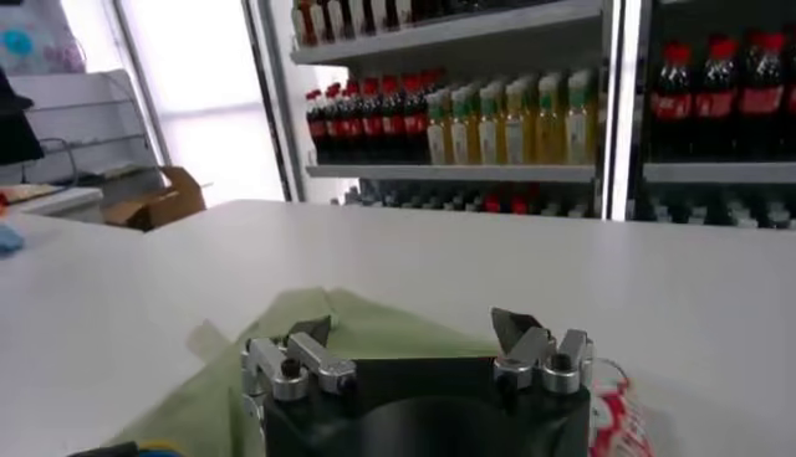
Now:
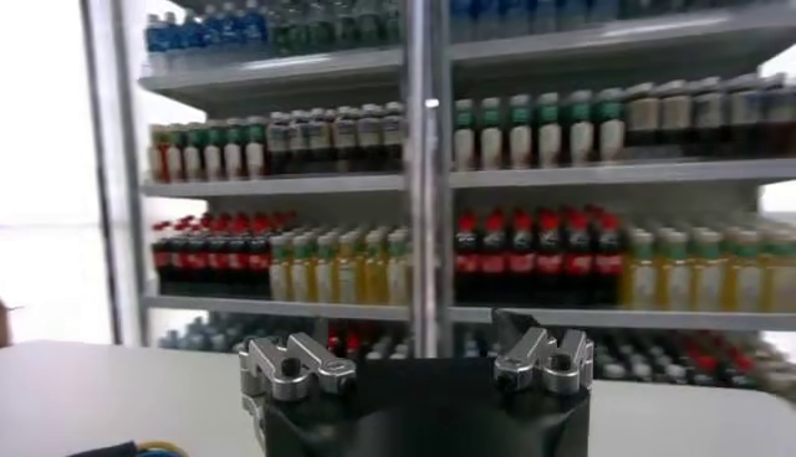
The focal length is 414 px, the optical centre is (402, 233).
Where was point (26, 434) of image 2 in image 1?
[260, 273]
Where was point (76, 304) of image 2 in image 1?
[247, 181]
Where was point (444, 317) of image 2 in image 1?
[638, 176]
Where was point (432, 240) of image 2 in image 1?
[635, 77]
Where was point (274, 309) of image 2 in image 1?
[433, 175]
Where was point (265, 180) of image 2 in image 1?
[416, 28]
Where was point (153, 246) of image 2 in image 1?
[307, 116]
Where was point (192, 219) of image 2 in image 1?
[341, 85]
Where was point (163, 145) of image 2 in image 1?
[305, 4]
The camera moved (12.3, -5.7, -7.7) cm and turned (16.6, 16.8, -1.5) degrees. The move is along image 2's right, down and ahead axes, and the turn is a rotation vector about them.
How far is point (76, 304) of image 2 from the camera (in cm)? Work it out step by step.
In image 1: (247, 181)
Lens distortion: small
With the camera's turn undone = (247, 181) rotated by (-16.6, -16.8, 1.5) degrees = (85, 298)
Shift in x = 85 − 76 = 9 px, too small to triangulate
Estimated depth ≈ 223.3 cm
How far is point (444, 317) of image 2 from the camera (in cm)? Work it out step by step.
In image 1: (638, 176)
Lens distortion: small
With the camera's turn undone = (638, 176) rotated by (-16.6, -16.8, 1.5) degrees = (497, 301)
Shift in x = 497 − 444 = 53 px
Pixels from centre = 497 − 402 = 95 px
Depth = (focal length × move right − pixels from centre × move ahead) / shift = (414 × 12.3 − 95 × (-7.7)) / 53 = (5092.2 − (-731.5)) / 53 = 5823.7 / 53 = 109.9 cm
